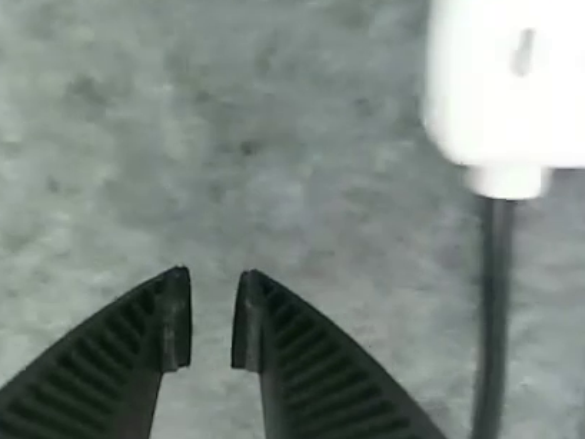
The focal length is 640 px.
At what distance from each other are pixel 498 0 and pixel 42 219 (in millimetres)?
88

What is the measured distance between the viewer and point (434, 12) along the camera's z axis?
4.17 inches

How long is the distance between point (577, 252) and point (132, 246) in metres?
0.085

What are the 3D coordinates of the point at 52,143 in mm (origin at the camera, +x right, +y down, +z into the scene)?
(-44, -14, 115)

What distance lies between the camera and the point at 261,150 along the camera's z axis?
0.117 m

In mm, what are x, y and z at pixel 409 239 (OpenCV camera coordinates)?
(22, 4, 125)

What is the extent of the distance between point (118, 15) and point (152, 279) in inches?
1.86

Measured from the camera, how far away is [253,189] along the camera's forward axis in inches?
4.72

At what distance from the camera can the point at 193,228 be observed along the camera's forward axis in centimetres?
12.2

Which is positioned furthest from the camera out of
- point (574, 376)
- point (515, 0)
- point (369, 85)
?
point (574, 376)

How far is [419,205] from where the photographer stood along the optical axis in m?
0.122

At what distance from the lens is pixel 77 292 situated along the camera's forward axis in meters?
0.127

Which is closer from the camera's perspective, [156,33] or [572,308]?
[156,33]

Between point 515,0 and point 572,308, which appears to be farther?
point 572,308

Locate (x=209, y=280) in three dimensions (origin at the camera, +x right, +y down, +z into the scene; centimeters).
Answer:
(-1.6, 1.2, 12.7)

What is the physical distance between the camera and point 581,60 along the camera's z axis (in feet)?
0.312

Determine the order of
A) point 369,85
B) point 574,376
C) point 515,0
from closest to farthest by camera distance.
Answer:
point 515,0, point 369,85, point 574,376

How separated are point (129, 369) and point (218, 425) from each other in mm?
48

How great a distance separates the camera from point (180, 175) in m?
0.118

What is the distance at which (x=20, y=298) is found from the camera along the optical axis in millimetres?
127

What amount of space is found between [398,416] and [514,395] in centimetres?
5.7

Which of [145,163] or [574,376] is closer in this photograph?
[145,163]
